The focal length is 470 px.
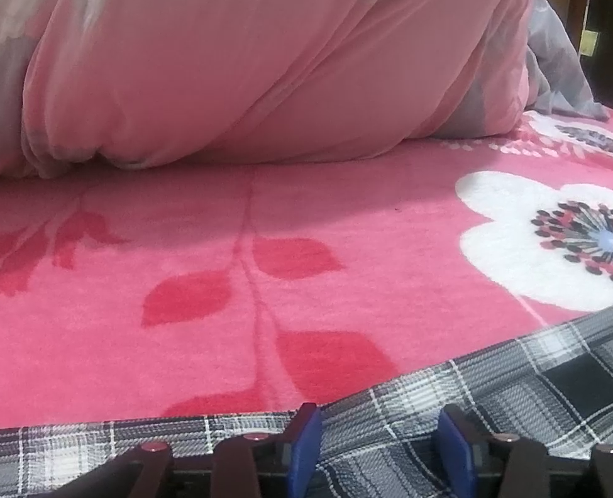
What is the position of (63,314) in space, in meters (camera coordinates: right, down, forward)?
(-0.123, 0.029, 0.213)

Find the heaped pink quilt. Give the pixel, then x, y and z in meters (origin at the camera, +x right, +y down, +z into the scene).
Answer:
(249, 23), at (-0.036, -0.129, 0.247)

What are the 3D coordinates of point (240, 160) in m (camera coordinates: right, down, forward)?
(-0.054, -0.071, 0.370)

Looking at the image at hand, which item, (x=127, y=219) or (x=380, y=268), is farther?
(x=127, y=219)

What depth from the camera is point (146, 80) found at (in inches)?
10.29

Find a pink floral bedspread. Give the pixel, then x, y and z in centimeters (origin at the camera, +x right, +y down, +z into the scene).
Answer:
[185, 269], at (-6.5, 1.0, 24.7)

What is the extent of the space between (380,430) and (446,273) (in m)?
0.126

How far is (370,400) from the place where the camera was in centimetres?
14.9

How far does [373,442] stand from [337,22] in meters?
0.240

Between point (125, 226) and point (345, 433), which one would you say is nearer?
point (345, 433)

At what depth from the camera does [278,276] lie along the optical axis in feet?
0.792

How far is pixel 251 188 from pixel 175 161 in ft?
0.298

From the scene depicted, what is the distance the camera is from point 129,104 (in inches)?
10.91

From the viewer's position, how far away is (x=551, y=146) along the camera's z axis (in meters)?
0.481

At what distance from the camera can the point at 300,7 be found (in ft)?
0.816

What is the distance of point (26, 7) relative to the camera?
0.701 feet

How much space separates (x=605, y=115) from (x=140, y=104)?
0.815 m

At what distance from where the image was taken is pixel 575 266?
10.02 inches

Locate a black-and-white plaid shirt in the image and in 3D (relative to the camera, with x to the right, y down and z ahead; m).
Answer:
(595,414), at (0.104, 0.058, 0.139)

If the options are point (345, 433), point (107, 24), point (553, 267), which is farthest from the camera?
point (553, 267)
